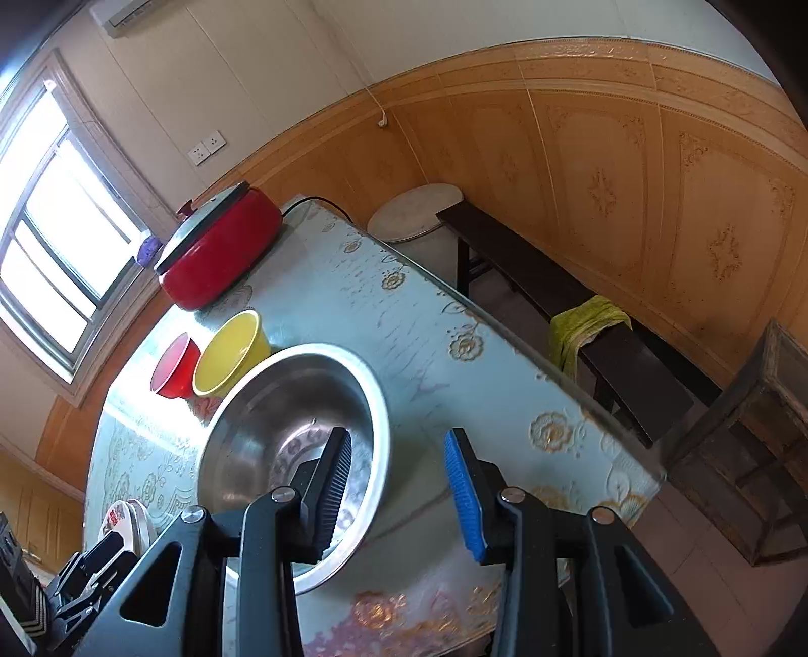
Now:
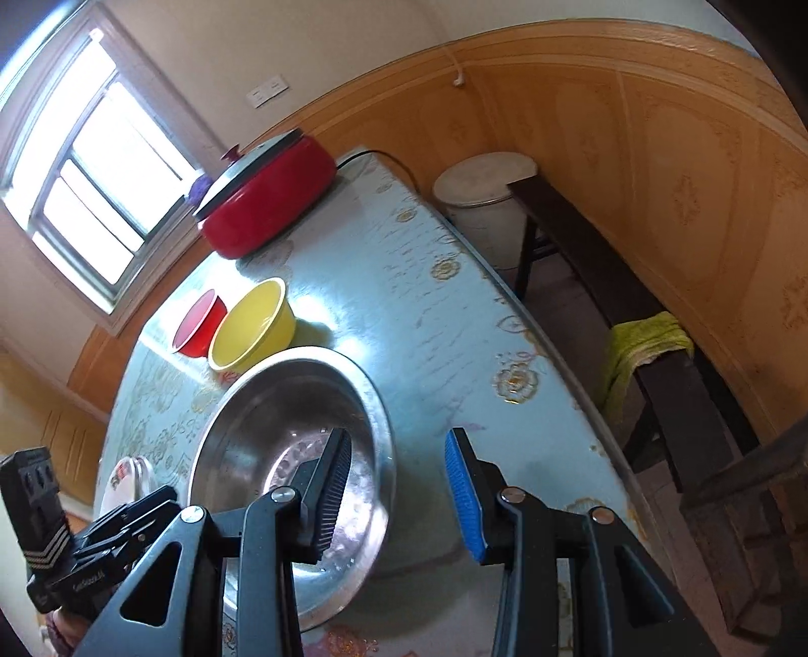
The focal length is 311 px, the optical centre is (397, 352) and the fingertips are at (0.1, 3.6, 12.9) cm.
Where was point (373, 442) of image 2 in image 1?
[363, 414]
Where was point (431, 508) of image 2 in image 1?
[419, 460]
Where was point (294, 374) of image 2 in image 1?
[283, 374]
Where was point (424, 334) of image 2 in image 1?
[385, 331]
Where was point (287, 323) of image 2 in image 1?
[262, 349]
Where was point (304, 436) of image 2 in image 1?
[298, 431]
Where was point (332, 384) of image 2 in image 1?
[320, 373]
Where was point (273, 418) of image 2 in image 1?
[266, 420]
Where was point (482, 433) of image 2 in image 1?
[447, 389]
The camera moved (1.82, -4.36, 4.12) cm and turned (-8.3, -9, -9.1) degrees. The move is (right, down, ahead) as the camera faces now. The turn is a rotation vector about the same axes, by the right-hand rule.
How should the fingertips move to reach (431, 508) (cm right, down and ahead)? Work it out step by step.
Match in image 1: (419, 460)
Lens distortion: too large to triangulate
Estimated depth ≈ 15.9 cm
Right of the camera ≈ 1.9 cm
Down from the camera ≈ 8.8 cm
From the fingertips = (right, down, depth) - fingertips = (1.9, 8.8, 15.9) - (0.1, 3.6, 12.9) = (1.8, 5.2, 3.0) cm
Between the fingers? no
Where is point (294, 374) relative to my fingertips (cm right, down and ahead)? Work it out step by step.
Match in image 1: (283, 374)
Lens distortion: small
Corrected for the turn = (283, 374) rotated by (8.3, 9, 9.1) degrees = (337, 315)
Disparity in y = 315 - 374 = -59 px
Pixels from centre = 315 - 352 = -37 px
Depth = (focal length · move down - pixels from centre · move ahead) / disparity = (311 · (-4.36) - (-37) · 4.12) / (-59) = (-1355.96 - (-152.44)) / (-59) = -1203.52 / (-59) = 20.4 cm
Right of the camera ≈ -7.1 cm
Down from the camera ≈ 1.5 cm
From the fingertips = (right, down, depth) - fingertips = (-7.1, 1.5, 20.4) - (0.1, 3.6, 12.9) = (-7.2, -2.1, 7.5) cm
Between the fingers? no
